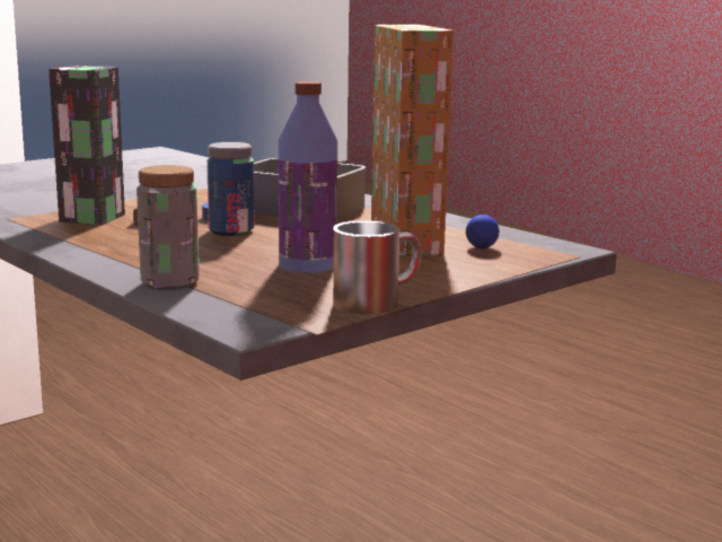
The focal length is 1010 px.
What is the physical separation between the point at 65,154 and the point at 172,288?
38.8 centimetres

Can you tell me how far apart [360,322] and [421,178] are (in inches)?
11.34

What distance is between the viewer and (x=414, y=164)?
4.017 feet

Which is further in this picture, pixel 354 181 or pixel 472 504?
pixel 472 504

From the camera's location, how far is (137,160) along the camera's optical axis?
1.909 m

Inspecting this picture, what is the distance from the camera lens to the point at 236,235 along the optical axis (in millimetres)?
1338

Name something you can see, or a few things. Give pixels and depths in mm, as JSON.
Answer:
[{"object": "jar", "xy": [230, 189], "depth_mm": 1315}, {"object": "box", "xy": [87, 143], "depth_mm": 1360}, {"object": "bottle", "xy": [307, 185], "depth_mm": 1145}, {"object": "ball", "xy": [482, 232], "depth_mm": 1270}]

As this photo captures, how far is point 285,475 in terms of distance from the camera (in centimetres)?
256.2

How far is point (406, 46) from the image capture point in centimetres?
118.5

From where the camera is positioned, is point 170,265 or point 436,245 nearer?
point 170,265

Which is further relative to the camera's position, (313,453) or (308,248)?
(313,453)

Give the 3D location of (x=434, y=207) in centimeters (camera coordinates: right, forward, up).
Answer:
(9.1, 124.3, 7.8)

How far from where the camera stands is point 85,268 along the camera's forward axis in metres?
1.178

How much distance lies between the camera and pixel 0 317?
2.740 m

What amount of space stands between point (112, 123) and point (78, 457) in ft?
4.847

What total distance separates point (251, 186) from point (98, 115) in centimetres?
23.1

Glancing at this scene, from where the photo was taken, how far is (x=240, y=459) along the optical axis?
8.686 ft

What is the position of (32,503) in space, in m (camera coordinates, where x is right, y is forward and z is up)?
(-0.791, 2.394, -0.558)
